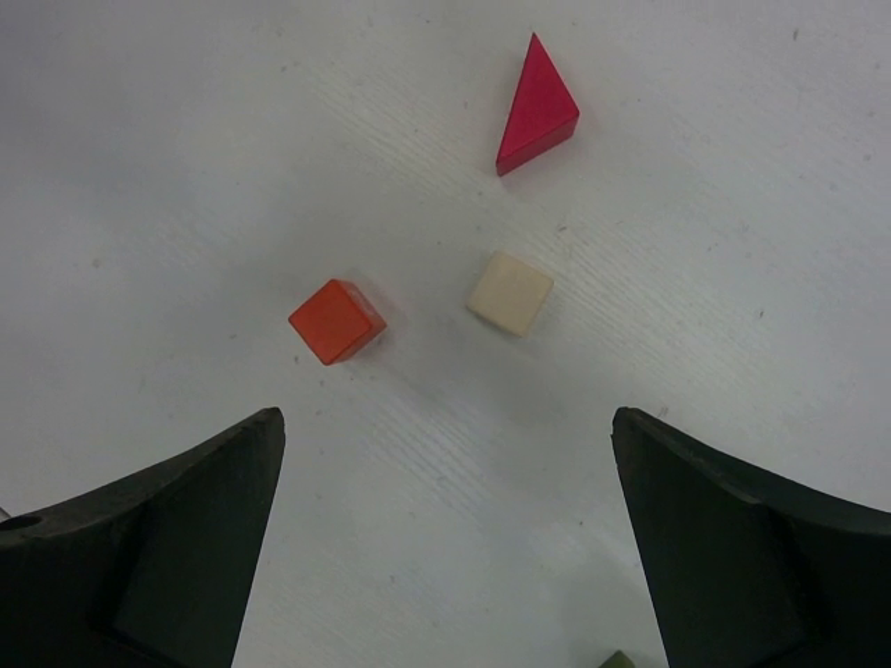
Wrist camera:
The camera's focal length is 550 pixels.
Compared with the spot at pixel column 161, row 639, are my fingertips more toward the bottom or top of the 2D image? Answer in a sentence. The fingertips are closer to the top edge than the spot at pixel column 161, row 639.
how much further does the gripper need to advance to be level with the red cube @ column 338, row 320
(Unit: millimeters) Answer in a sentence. In the gripper's forward direction, the gap from the tips to the red cube @ column 338, row 320 measures 83 mm.
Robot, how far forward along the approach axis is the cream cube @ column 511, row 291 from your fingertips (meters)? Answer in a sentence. Looking down the gripper's axis, the fingertips are behind the cream cube @ column 511, row 291 by 0.087 m.
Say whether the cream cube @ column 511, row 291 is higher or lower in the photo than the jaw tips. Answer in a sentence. The cream cube @ column 511, row 291 is higher in the photo.
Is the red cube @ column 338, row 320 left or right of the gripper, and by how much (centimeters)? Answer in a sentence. Measured left/right from the fingertips, the red cube @ column 338, row 320 sits 5.2 cm to the left.
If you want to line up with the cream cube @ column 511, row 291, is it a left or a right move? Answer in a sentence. Compared with the jaws, the cream cube @ column 511, row 291 is off to the right.
